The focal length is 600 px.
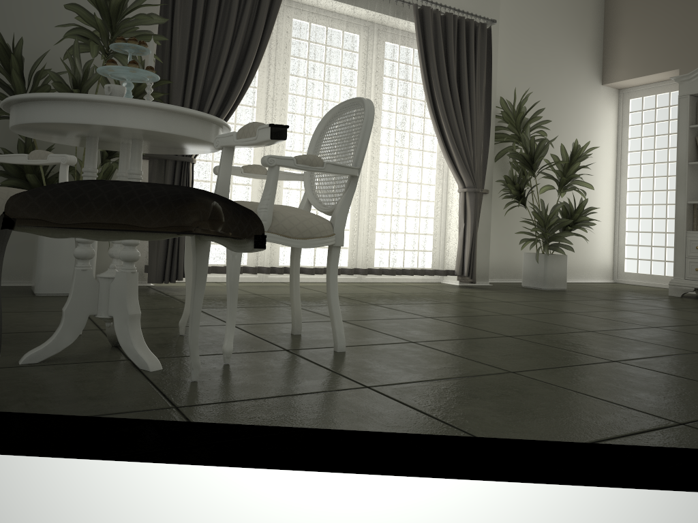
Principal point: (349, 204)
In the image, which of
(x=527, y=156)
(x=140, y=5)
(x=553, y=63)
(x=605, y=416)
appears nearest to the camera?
(x=605, y=416)

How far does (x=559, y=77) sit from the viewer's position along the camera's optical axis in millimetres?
7242

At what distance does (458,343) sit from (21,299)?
241 cm

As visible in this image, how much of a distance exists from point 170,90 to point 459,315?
2540 mm

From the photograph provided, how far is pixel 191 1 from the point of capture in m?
4.39

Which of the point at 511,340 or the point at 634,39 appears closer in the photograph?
the point at 511,340

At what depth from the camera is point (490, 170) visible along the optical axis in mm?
6230

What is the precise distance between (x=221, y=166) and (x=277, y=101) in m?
3.36

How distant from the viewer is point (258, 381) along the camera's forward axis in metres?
1.84

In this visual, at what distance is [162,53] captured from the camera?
14.3 ft

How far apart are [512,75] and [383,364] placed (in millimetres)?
5384

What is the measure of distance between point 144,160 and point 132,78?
2457mm

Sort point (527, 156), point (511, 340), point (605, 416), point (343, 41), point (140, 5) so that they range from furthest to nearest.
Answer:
1. point (527, 156)
2. point (343, 41)
3. point (140, 5)
4. point (511, 340)
5. point (605, 416)

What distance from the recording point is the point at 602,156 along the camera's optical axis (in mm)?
7638

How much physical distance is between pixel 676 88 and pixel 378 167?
13.6ft

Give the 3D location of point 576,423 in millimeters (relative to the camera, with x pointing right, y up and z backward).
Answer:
(596, -575, -1578)

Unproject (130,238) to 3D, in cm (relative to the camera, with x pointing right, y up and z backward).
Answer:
(-62, -10, -170)

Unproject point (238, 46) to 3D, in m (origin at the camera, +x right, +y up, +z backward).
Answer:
(-0.84, 1.20, -4.55)

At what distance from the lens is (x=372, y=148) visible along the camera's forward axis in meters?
5.37

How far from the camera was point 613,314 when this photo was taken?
13.6 feet

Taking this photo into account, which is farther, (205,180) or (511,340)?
(205,180)

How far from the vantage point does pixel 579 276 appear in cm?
738

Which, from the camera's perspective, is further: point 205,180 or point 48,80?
point 205,180
